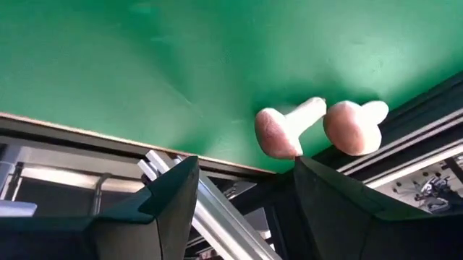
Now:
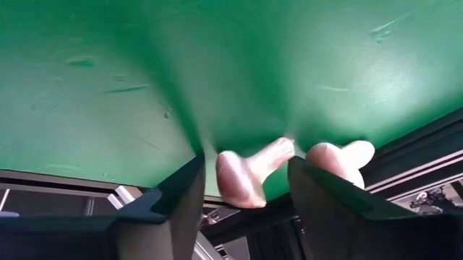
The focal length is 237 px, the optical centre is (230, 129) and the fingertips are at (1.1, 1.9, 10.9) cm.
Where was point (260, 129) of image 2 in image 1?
[289, 89]
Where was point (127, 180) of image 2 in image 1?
[161, 142]
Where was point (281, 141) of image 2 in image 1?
[316, 100]
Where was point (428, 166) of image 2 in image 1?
[436, 126]
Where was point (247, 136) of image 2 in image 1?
[277, 97]
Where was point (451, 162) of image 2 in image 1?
[455, 123]
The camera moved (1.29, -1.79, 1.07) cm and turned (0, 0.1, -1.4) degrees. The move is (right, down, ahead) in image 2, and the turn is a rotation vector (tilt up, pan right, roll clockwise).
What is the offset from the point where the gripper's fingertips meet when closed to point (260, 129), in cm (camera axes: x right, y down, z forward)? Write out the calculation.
In image 1: (289, 89)
Lens distortion: small
Corrected for the turn = (289, 89) rotated by (0, -0.1, 1.4) degrees = (290, 90)
Parallax in y = 90 - 129 = -39 px
Pixels from centre = 90 - 129 = -39 px
Depth = (focal length * move down - pixels from centre * move ahead) / parallax = (237 * (-1.79) - (-39) * 1.07) / (-39) = (-424.23 - (-41.73)) / (-39) = -382.5 / (-39) = 9.8 cm
Right of the camera = (x - centre x) * depth / focal length = (260 - 230) * 9.8 / 237 = 1.2 cm
Down from the camera = (y - centre y) * depth / focal length = (129 - 129) * 9.8 / 237 = 0.0 cm
Offset = (right, down, depth) - fingertips = (1.2, 0.0, 9.8) - (1.1, 1.9, 10.9) = (0.1, -1.9, -1.1) cm
Between the fingers? no
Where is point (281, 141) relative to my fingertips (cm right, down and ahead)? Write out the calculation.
In image 1: (316, 100)
Lens distortion: small
Corrected for the turn = (316, 100) rotated by (0, -0.1, 1.4) degrees = (316, 102)
Parallax in y = 102 - 141 = -39 px
Pixels from centre = 102 - 129 = -27 px
Depth = (focal length * move down - pixels from centre * move ahead) / parallax = (237 * (-1.79) - (-27) * 1.07) / (-39) = (-424.23 - (-28.89)) / (-39) = -395.34 / (-39) = 10.1 cm
Right of the camera = (x - centre x) * depth / focal length = (281 - 230) * 10.1 / 237 = 2.2 cm
Down from the camera = (y - centre y) * depth / focal length = (141 - 129) * 10.1 / 237 = 0.5 cm
Offset = (right, down, depth) - fingertips = (2.2, 0.5, 10.1) - (1.1, 1.9, 10.9) = (1.1, -1.4, -0.8) cm
Between the fingers? maybe
